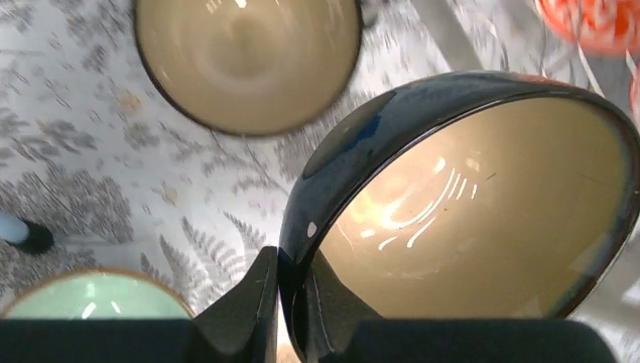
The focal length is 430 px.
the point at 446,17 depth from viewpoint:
35.2 centimeters
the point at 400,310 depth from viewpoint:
17.6 centimeters
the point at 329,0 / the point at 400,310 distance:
18.3 centimeters
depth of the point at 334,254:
16.5 centimeters
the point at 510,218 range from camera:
17.4 centimeters
